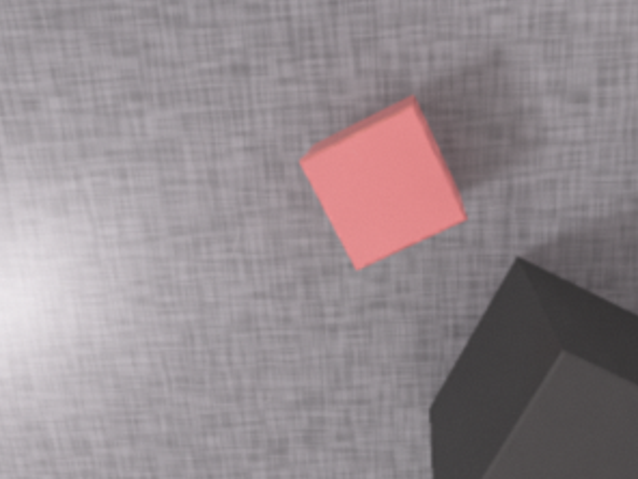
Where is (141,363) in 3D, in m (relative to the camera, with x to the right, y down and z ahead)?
(-0.062, 0.044, 0.259)

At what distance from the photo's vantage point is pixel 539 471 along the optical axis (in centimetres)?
16.7

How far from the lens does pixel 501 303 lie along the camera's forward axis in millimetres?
223

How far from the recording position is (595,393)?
16.0 centimetres

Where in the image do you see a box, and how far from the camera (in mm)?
[604, 460], 164 mm

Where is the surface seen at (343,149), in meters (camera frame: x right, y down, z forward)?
(0.007, -0.024, 0.195)

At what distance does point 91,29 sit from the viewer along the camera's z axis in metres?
0.230

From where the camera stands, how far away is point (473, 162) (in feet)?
0.742

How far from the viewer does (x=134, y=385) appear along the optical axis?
26.1cm

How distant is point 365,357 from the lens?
0.814ft

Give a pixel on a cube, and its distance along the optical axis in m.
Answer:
[384,184], 0.196 m

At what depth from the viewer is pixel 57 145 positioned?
0.792ft
